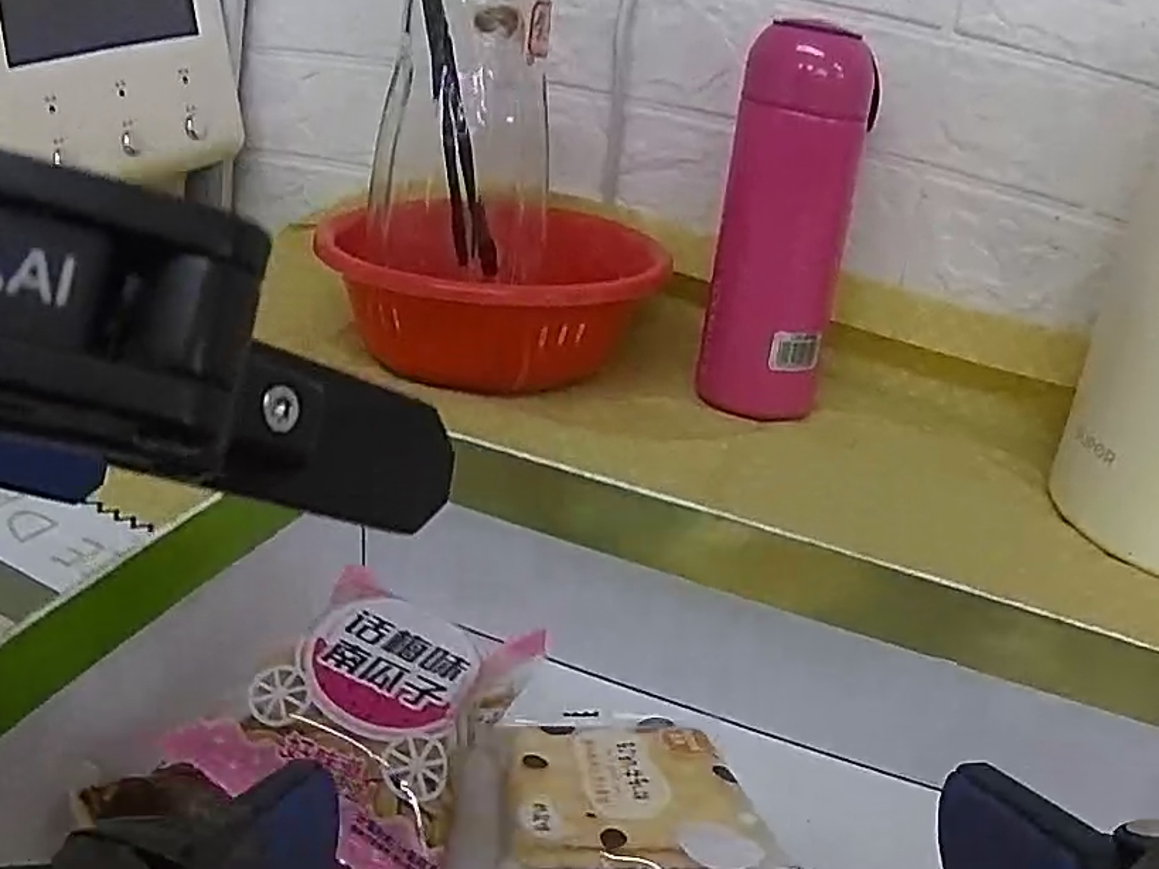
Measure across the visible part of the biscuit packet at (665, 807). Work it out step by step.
Physical size ≈ 5.9 cm
Opposite edges: (504, 811), (753, 806)
Size in pixels = √((753 - 504)² + (811 - 806)²) = 249 px
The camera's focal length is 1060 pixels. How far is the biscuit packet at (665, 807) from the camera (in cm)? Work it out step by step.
Distance from the camera = focal length · physical size / size in pixels = 1060 · 5.9 / 249 = 25.1 cm
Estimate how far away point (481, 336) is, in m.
0.476
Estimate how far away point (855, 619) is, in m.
0.280
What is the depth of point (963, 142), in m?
0.517
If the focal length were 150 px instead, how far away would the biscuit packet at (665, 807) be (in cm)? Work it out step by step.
Distance from the camera = focal length · physical size / size in pixels = 150 · 5.9 / 249 = 3.6 cm
